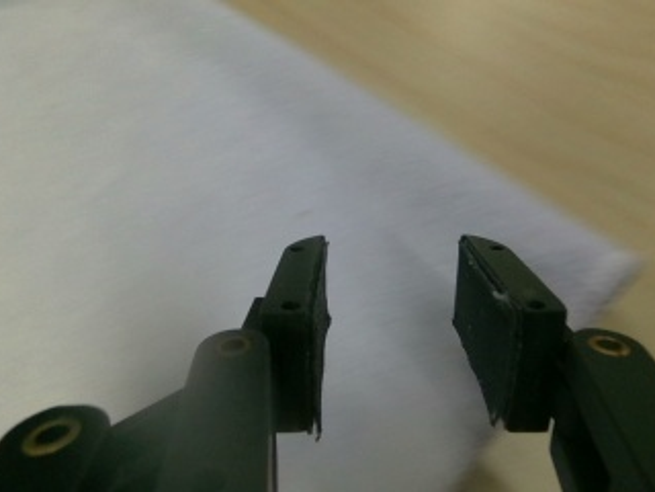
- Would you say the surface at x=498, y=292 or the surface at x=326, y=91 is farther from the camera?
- the surface at x=326, y=91
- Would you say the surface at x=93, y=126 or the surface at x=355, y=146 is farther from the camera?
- the surface at x=93, y=126
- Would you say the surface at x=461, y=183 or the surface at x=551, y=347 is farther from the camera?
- the surface at x=461, y=183
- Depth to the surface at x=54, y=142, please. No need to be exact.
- Its depth is about 23 cm.
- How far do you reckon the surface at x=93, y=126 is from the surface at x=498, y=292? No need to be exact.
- I'd say 22 cm.
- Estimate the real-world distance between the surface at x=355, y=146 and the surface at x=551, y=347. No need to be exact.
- Just about 13 cm.
